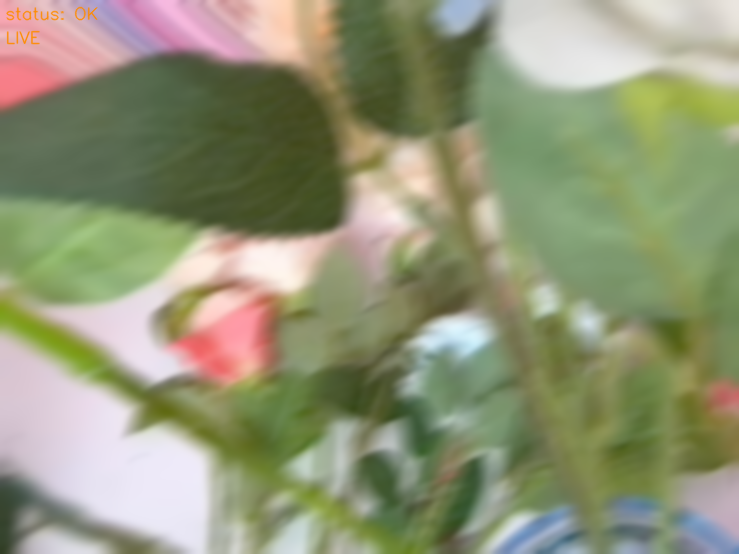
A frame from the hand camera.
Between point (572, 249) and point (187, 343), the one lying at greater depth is point (187, 343).
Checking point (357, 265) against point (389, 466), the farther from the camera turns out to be point (357, 265).
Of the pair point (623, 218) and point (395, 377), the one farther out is point (395, 377).
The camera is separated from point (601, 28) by 72 millimetres.
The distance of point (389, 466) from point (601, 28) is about 426 millimetres.
